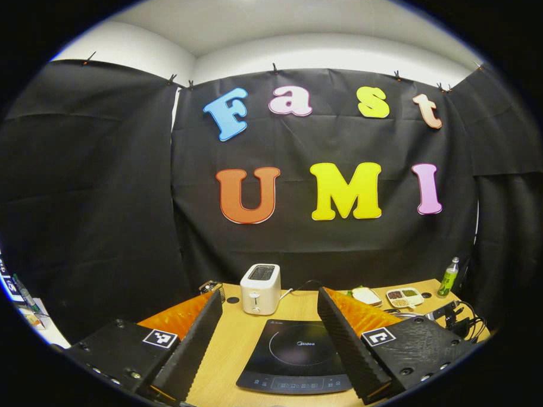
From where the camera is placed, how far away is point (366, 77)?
0.81 metres

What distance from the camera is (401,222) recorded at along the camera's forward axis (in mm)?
759

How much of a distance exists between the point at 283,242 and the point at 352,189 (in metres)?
0.43

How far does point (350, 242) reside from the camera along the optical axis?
809mm

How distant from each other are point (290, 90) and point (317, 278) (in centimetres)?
113.3

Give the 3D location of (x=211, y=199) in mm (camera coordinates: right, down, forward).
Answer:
(-298, -23, 915)

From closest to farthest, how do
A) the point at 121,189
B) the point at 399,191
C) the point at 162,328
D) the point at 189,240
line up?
the point at 162,328 < the point at 121,189 < the point at 399,191 < the point at 189,240

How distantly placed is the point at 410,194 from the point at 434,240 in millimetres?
325

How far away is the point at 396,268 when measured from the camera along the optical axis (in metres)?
0.75

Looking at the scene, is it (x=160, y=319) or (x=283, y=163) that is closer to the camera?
(x=160, y=319)

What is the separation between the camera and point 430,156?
72.0 centimetres

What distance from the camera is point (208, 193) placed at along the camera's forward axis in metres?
0.92

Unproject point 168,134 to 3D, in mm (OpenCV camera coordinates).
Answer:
(-564, -438, 875)

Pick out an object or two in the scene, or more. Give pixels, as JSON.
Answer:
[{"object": "cooktop", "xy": [297, 356]}]

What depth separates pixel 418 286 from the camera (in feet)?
1.98

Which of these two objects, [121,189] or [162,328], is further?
[121,189]

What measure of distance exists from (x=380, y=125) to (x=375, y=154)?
0.20 meters

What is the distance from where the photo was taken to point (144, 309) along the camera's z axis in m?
0.63
